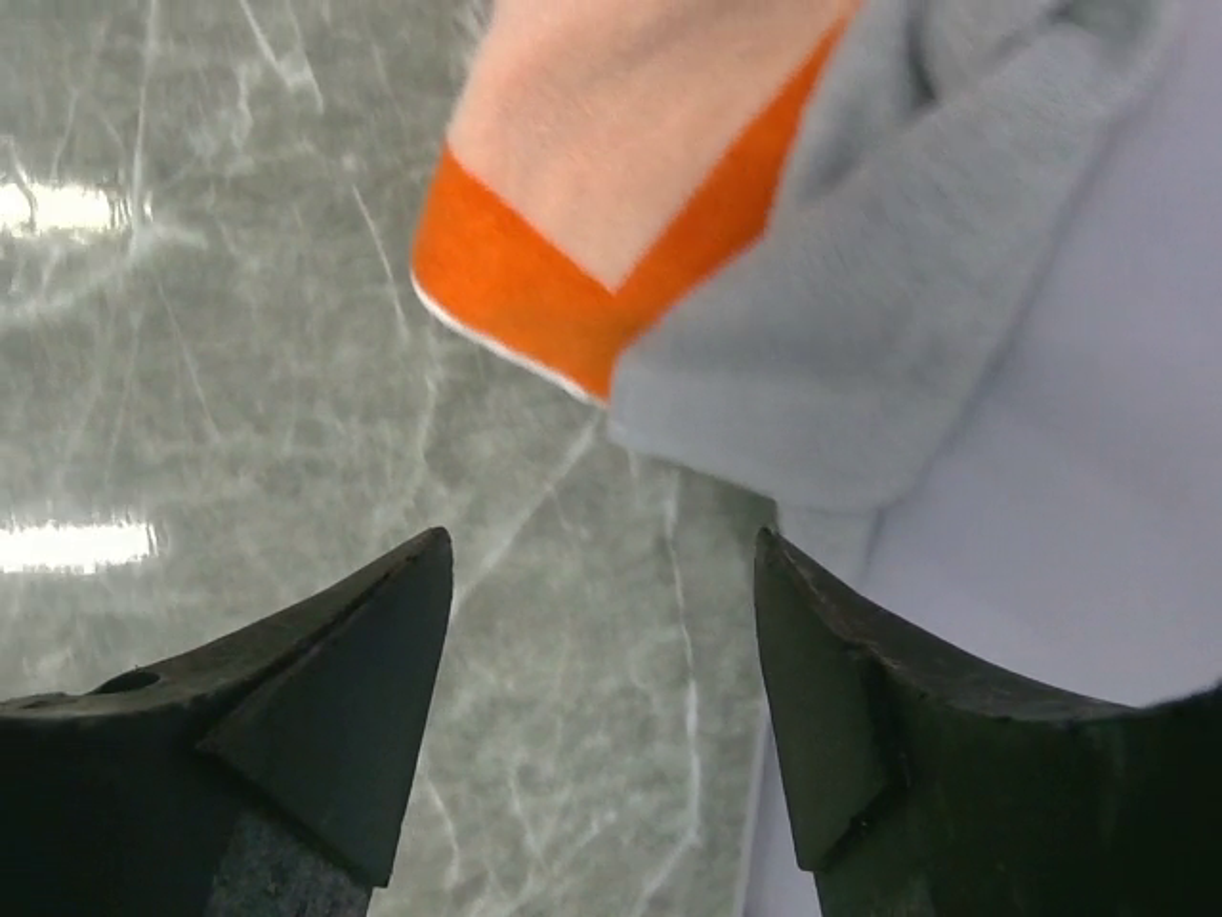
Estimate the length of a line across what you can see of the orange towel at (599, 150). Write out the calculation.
Real size ≈ 10.0 cm
Edges: (463, 95), (766, 218)
Size in pixels = √((766 − 463)² + (218 − 95)²) = 327 px
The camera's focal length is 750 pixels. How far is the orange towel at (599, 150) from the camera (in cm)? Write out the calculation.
Depth = focal length × real size ÷ size in pixels = 750 × 10.0 ÷ 327 = 22.9 cm
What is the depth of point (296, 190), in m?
0.254
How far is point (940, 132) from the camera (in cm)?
19.6
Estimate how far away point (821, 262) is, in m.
0.223
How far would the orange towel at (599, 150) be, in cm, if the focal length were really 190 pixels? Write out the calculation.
Depth = focal length × real size ÷ size in pixels = 190 × 10.0 ÷ 327 = 5.8 cm
